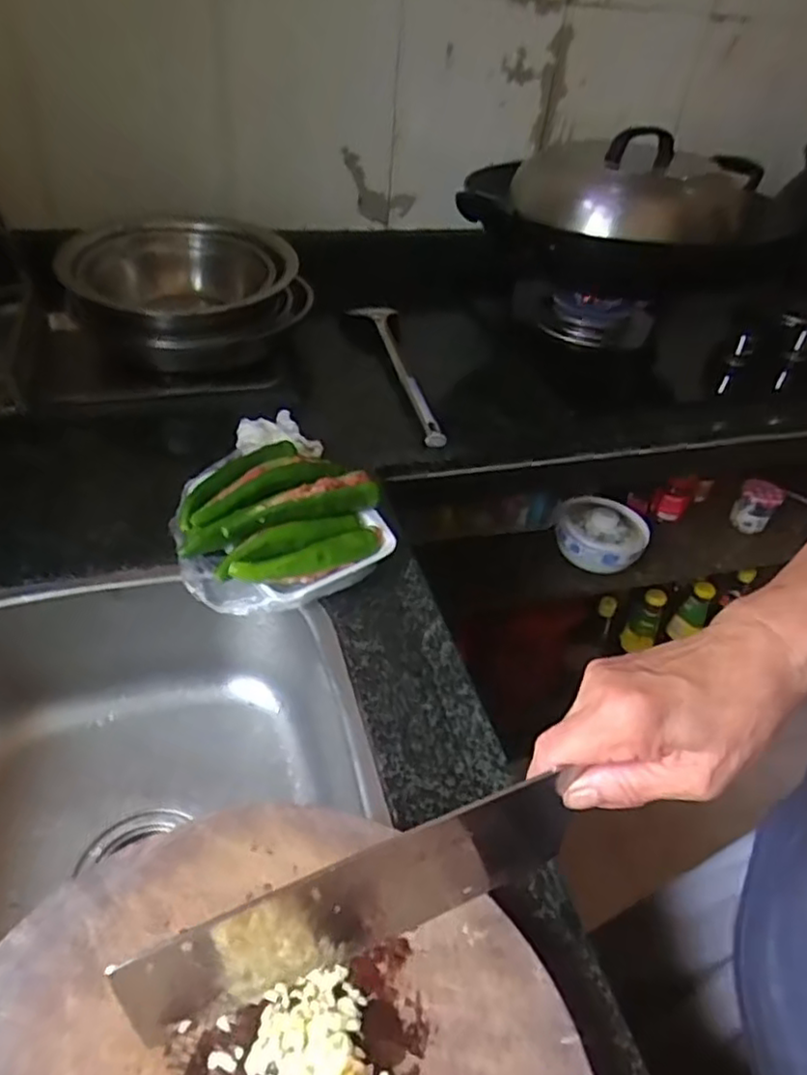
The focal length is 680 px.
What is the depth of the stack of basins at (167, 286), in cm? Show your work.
Endpoints: (66, 294), (313, 294)
Physical span ≈ 31.6 cm
Span in pixels = 313 − 66 = 247 px
Distance from the camera = focal length × physical span / span in pixels = 680 × 31.6 / 247 = 87.0 cm
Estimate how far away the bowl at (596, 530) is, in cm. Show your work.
Endpoints: (555, 535), (650, 535)
Physical span ≈ 16.3 cm
Span in pixels = 650 − 555 = 95 px
Distance from the camera = focal length × physical span / span in pixels = 680 × 16.3 / 95 = 116.7 cm
